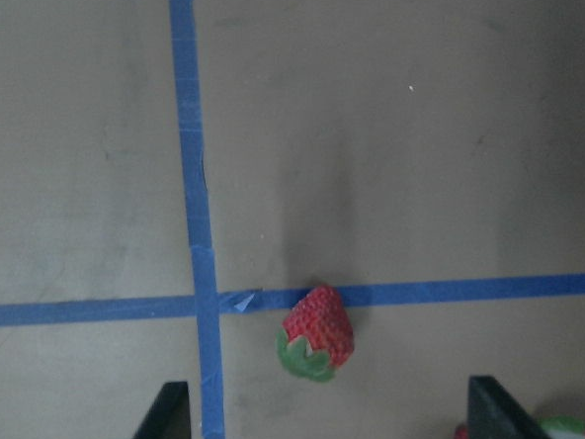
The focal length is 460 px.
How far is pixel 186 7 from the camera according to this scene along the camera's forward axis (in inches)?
7.46

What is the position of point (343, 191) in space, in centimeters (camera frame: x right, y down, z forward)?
(2.2, -1.2, 20.0)

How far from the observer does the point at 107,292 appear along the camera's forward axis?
0.20 m

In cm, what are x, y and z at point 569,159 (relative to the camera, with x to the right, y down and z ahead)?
(12.1, -2.6, 20.0)

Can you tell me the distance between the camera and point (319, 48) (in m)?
0.19

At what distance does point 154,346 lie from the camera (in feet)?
0.68

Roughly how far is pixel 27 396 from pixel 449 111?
0.23 m

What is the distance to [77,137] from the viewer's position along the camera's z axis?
195 mm

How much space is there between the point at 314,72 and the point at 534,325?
0.495 feet

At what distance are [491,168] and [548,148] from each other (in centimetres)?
2.6

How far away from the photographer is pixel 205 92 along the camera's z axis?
194mm

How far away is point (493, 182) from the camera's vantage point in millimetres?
201

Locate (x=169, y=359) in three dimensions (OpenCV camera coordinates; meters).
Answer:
(-0.056, 0.064, 0.209)

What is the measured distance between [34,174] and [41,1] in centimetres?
7.1

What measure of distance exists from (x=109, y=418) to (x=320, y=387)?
3.91 inches

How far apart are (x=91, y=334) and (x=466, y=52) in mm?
205

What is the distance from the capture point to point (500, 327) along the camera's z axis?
21.0cm

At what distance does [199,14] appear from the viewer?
0.623ft
